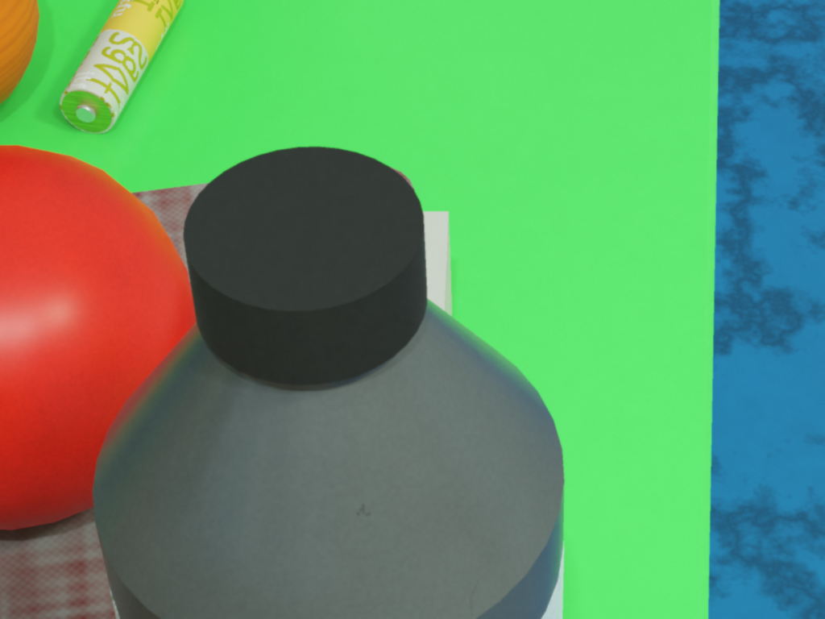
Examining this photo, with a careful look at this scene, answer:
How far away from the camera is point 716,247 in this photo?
63.15 inches

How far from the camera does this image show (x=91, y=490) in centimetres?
40.2

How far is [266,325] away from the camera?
0.832 ft

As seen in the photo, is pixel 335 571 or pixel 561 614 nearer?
pixel 335 571

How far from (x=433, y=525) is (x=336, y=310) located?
0.036 metres

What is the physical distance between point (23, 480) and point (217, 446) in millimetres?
131

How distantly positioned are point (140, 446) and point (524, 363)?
0.184 m

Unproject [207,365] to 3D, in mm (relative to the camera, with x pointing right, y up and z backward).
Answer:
(-26, -7, -271)

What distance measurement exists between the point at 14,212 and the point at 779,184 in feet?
4.313

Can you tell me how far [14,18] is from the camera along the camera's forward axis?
493mm

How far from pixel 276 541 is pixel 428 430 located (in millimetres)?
24

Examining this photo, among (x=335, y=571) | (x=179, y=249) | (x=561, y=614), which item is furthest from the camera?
(x=179, y=249)

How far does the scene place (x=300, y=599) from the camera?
0.885 feet

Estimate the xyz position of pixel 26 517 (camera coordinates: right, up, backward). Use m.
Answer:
(-0.074, -0.040, -0.401)

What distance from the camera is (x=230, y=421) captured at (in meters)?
0.268

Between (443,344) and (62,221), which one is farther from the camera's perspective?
(62,221)

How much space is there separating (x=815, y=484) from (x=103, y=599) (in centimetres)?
107.8

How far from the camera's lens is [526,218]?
48.8cm

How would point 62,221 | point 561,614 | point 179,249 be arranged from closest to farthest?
point 561,614 < point 62,221 < point 179,249

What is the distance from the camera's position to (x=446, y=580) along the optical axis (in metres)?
0.273

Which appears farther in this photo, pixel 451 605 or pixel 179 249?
pixel 179 249

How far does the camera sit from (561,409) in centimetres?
44.6

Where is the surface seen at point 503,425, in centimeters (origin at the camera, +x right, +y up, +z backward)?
(1.2, -1.6, -28.3)
